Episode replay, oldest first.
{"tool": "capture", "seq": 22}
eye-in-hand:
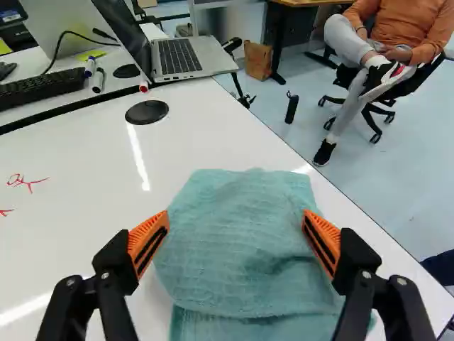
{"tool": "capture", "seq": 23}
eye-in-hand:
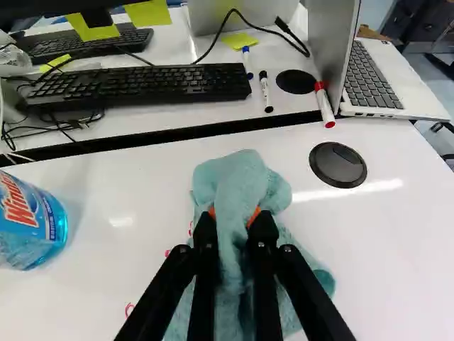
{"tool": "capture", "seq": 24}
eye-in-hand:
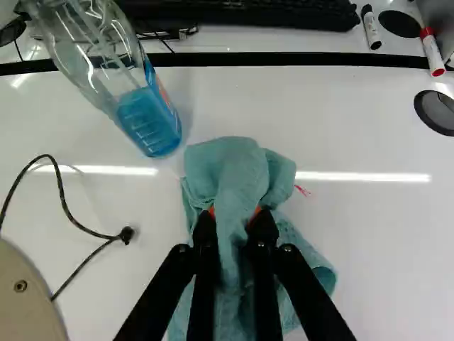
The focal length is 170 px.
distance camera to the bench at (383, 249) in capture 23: 8 inches
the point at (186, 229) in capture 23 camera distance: 9 inches
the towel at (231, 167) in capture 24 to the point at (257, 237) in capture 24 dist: 2 inches
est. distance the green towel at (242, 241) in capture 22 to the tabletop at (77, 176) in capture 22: 11 inches
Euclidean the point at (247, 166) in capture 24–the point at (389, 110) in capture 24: 11 inches
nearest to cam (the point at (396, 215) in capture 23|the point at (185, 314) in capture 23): the point at (185, 314) in capture 23
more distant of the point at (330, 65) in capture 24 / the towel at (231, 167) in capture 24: the point at (330, 65) in capture 24
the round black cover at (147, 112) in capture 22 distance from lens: 14 inches
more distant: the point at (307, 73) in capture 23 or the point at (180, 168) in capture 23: the point at (307, 73) in capture 23
